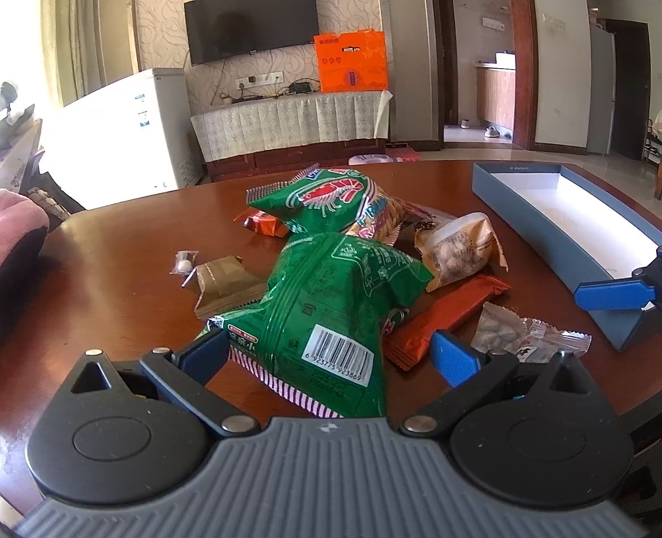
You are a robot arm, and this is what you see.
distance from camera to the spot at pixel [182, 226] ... 37.8 cm.
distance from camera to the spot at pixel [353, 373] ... 12.0 cm.
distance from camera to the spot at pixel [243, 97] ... 193.8 cm.
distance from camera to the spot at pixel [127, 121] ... 136.5 cm.
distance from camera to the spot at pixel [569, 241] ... 19.7 cm.
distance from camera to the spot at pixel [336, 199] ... 24.2 cm.
